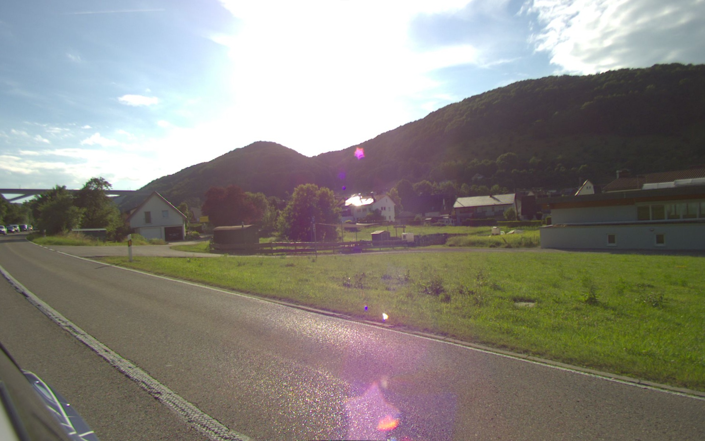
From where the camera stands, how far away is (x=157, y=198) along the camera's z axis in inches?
2527

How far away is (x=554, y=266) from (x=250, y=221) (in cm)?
6141

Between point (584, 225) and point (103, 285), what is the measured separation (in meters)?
36.5

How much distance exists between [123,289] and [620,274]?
17415 mm

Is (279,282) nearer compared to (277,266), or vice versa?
(279,282)

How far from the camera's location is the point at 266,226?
247ft

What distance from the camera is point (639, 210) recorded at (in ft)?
103

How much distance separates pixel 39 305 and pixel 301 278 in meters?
6.79

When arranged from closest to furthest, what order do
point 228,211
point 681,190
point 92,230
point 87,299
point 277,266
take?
point 87,299
point 277,266
point 681,190
point 92,230
point 228,211

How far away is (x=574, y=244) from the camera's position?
3272cm

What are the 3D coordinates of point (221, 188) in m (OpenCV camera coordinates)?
(-25.24, -5.92, 73.41)

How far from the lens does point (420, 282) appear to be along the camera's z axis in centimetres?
1103

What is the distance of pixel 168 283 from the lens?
30.4 ft

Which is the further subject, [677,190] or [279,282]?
[677,190]

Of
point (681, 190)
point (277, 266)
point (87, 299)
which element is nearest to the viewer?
point (87, 299)

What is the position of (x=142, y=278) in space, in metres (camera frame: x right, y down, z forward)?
(-5.66, 1.59, 10.12)

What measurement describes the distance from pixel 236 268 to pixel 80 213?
1434 inches

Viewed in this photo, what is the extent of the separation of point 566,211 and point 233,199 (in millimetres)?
54514

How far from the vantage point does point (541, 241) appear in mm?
42713

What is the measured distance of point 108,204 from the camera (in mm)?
49969

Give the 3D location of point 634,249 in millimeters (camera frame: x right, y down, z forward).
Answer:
(23223, 2370, 29572)

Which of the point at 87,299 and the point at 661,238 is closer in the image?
the point at 87,299

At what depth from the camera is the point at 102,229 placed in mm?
50017
